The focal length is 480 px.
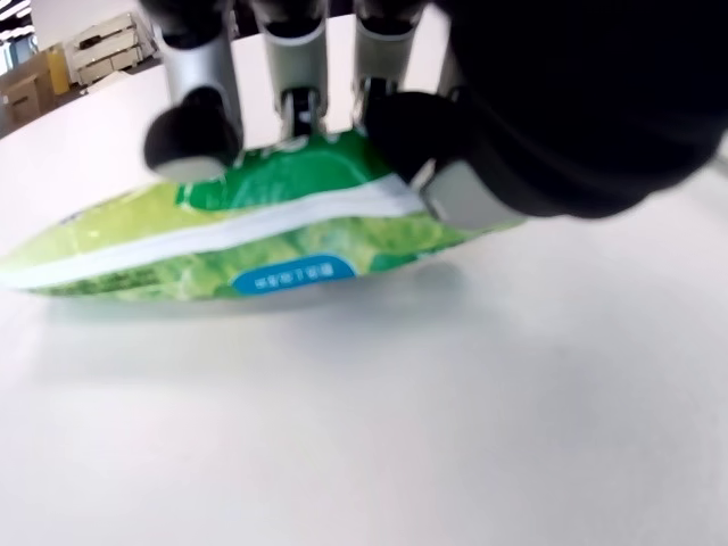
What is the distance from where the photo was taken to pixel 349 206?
0.11m

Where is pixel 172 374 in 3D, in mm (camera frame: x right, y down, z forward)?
(-49, 26, 114)

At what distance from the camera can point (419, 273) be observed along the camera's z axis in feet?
0.43

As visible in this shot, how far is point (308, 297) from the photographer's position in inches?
5.11

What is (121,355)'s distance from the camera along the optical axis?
12.0 cm

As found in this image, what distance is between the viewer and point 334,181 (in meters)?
0.11

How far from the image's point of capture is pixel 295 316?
12.5cm

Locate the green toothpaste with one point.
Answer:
(262,233)

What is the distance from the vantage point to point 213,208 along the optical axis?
0.11m

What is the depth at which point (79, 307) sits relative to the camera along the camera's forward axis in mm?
136
